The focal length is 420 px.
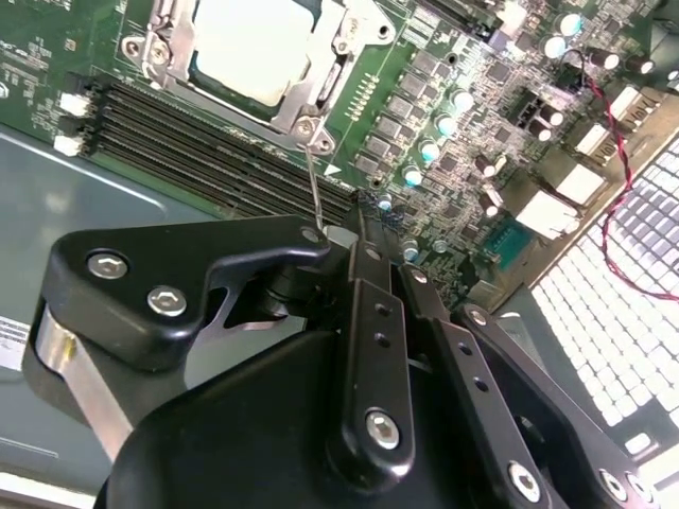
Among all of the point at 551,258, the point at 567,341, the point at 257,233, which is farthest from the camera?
the point at 551,258

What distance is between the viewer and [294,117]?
19.1 cm

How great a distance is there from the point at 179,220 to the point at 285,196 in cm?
5.5

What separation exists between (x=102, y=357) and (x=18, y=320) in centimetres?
9.2

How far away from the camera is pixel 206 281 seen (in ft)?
0.26

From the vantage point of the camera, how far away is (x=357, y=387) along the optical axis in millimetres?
68

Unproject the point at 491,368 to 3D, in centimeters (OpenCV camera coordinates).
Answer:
(3.8, 2.9, 10.4)

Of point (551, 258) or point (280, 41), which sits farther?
point (551, 258)

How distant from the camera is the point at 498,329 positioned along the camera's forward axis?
0.12 metres

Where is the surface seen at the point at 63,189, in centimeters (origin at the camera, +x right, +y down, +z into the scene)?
(-12.5, -2.9, 19.0)

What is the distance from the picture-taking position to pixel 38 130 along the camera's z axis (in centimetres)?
20.3

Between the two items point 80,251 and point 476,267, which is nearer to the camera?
point 80,251

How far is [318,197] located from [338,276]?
10.6cm

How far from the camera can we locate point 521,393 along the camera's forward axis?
0.10 metres

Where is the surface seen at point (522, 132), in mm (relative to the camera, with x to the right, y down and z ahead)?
(87, -57, 198)

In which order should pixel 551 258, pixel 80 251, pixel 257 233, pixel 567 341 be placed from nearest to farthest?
pixel 80 251 < pixel 257 233 < pixel 567 341 < pixel 551 258

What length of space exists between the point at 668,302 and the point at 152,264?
0.16m

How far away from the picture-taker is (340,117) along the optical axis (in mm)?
197

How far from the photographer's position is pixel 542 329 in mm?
186

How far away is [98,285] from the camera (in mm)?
68

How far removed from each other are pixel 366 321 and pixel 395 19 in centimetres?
14.4

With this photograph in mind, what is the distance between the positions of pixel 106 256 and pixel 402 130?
0.15 m

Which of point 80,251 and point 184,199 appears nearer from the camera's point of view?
point 80,251
